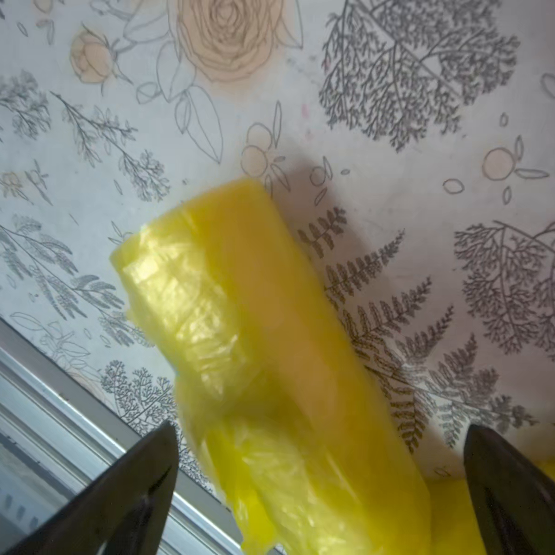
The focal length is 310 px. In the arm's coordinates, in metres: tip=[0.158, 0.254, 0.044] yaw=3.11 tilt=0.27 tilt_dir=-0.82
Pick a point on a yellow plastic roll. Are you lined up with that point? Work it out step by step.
Yellow plastic roll: pixel (297, 445)
Going straight down, the gripper lands at: (319, 450)
Gap right in the picture ≈ -0.005 m
Gap up in the picture ≈ 0.008 m
Picture right, in the arm's axes = (cos(yaw), sin(yaw)) = (cos(3.11), sin(3.11)) = (-1.000, 0.032)
Picture up, in the arm's axes = (-sin(yaw), cos(yaw)) = (-0.032, -1.000)
Move = gap right × picture right + gap up × picture up = -0.005 × (-1.000, 0.032) + 0.008 × (-0.032, -1.000) = (0.005, -0.008) m
Target = tip + move = (0.158, 0.254) + (0.005, -0.008) = (0.163, 0.246) m
Distance to move = √(0.005² + (-0.008)²) = 0.009 m
Lined up (within 0.02 m)? 0.009 < 0.02, so yes
